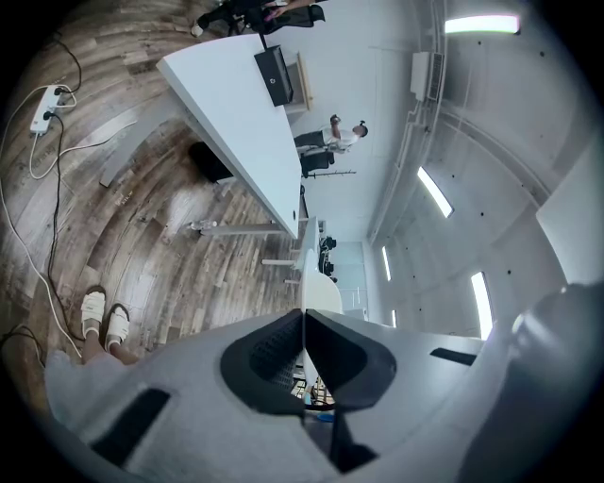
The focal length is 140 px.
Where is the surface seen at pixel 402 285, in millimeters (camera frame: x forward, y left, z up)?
(4281, -3515, -1553)

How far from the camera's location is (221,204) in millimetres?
1158

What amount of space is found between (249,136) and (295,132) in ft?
10.559

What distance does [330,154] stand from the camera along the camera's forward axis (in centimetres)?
301.4

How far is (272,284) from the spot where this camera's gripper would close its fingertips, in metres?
2.310

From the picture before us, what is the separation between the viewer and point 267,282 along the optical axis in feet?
6.885

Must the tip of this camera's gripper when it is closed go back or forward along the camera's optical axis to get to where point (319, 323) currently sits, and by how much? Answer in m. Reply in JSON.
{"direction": "back", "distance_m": 0.023}

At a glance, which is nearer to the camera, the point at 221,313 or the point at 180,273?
the point at 180,273

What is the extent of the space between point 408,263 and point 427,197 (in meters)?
2.215

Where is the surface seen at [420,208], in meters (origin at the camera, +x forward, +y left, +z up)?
(3.267, -3.302, 0.898)

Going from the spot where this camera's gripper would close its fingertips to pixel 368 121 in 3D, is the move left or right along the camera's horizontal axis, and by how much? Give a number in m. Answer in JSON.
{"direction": "right", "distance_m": 1.392}

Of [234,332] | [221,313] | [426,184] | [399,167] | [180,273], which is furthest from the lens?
[399,167]

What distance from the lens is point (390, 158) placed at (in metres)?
2.954

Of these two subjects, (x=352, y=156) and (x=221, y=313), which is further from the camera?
(x=352, y=156)

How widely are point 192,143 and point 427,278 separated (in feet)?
16.790

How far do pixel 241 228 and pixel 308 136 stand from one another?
2.114 m

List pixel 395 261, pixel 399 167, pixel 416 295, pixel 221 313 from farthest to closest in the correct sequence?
pixel 395 261 → pixel 416 295 → pixel 399 167 → pixel 221 313

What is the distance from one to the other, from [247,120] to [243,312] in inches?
65.85

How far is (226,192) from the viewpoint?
120.9 cm

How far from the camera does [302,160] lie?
310.8 centimetres

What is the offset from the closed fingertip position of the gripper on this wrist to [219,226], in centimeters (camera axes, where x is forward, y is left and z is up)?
(81.3, 58.8, 15.4)

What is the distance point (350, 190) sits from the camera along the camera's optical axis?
3985 millimetres

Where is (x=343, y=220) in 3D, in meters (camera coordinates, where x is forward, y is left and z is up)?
(5.206, -1.541, 0.782)

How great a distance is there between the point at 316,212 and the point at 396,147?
3143 mm

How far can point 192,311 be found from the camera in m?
0.807

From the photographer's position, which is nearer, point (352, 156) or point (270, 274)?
point (270, 274)

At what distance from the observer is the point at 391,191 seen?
3326 millimetres
